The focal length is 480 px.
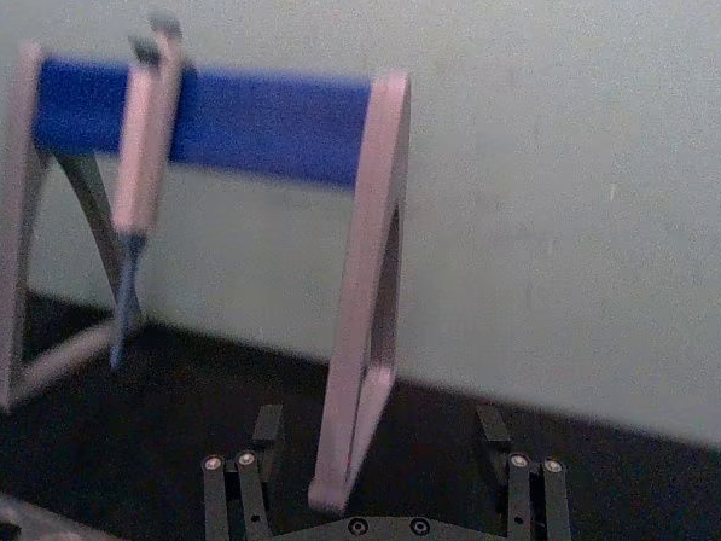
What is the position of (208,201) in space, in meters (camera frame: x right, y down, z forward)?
(-0.153, -0.070, 0.476)

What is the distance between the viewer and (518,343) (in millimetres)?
434

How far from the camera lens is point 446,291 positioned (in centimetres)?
43.7

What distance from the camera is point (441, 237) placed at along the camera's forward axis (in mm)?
423

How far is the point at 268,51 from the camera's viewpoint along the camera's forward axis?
16.16 inches

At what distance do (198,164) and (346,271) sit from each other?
12.6 centimetres

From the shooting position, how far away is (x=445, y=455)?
0.371 m

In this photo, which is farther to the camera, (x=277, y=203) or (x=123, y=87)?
(x=277, y=203)

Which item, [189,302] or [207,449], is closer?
[207,449]

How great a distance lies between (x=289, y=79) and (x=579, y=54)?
0.718 feet

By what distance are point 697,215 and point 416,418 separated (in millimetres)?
276

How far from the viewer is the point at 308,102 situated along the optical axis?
29.6 cm

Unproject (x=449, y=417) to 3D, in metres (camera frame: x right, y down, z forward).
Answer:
(0.078, 0.129, 0.417)

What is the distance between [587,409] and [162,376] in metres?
0.393

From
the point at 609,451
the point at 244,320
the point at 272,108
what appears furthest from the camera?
the point at 244,320

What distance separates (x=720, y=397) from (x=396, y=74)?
38.5cm

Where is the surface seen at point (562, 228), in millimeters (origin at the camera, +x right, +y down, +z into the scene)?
(167, -35, 395)

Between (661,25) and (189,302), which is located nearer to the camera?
(661,25)

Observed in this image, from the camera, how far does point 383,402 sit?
41.1cm

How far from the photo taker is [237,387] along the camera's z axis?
1.420 ft

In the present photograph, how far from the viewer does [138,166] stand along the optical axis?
301 mm

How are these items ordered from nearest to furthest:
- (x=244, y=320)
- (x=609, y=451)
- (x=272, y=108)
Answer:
(x=272, y=108) < (x=609, y=451) < (x=244, y=320)

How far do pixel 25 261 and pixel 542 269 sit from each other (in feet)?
1.379
